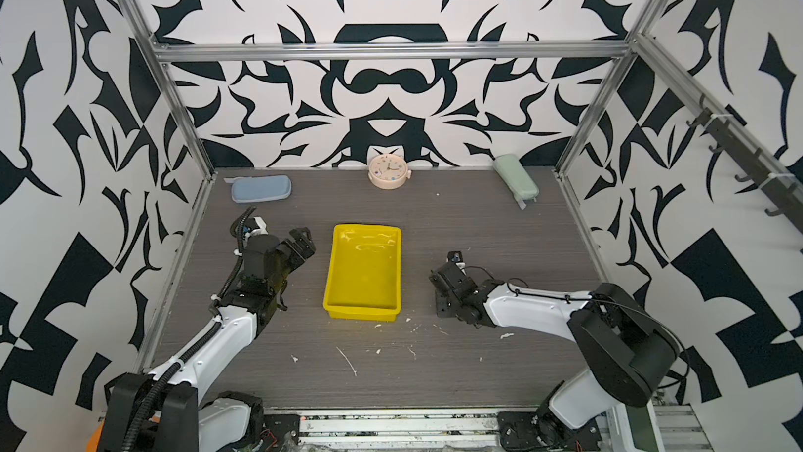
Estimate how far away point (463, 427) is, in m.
0.765
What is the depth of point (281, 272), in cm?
73.7
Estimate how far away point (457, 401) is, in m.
0.799
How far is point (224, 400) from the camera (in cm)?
63.8
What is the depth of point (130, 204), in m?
0.882
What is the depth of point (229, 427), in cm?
62.8
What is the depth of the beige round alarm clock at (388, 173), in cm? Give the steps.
Real size: about 13.0 cm
Edges: (374, 159), (402, 187)
Size in pixels = sqrt((402 - 374)^2 + (187 - 159)^2) = 40 px
Focal length: about 370 px
Depth = focal length * real size / size in pixels = 370 * 13.0 / 40 = 120.2 cm
